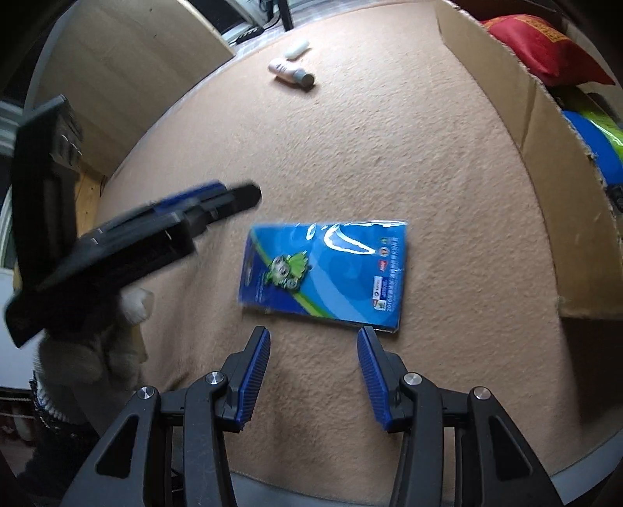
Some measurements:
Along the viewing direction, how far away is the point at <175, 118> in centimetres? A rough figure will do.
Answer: 32 cm
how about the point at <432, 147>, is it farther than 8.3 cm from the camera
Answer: yes
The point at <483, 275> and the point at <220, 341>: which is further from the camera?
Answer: the point at <220, 341>
